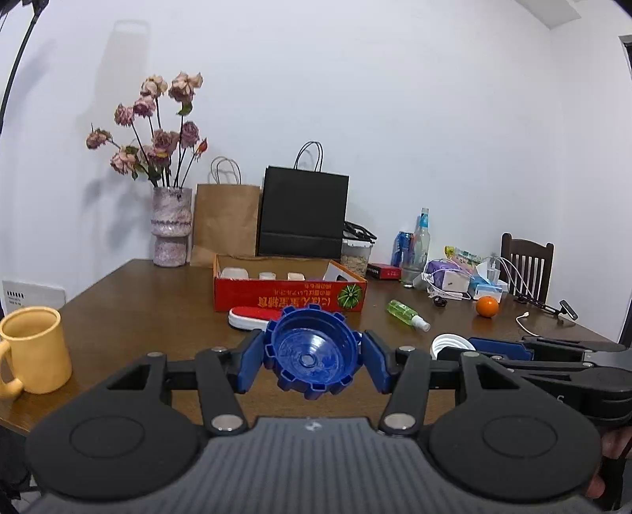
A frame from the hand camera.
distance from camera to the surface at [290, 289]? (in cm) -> Around 58.5cm.
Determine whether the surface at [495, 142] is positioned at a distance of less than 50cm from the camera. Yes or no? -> no
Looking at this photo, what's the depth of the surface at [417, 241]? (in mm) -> Looks like 1038mm.
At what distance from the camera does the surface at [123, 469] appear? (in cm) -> About 3.7cm.
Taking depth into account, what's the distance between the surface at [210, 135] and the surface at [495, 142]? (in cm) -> 118.3cm or so.
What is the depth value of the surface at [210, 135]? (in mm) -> 852mm or so.
